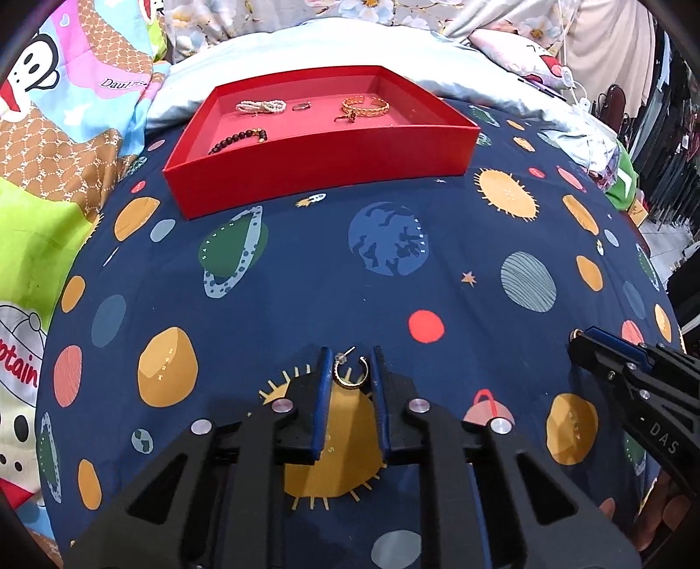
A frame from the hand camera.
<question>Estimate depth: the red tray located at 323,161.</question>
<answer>17.0 centimetres</answer>
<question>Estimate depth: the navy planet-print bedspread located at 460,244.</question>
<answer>16.7 centimetres</answer>
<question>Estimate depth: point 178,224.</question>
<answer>17.6 centimetres</answer>
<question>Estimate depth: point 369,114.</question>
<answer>27.3 centimetres</answer>
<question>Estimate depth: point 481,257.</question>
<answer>16.2 centimetres</answer>
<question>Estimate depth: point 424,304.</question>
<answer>14.4 centimetres</answer>
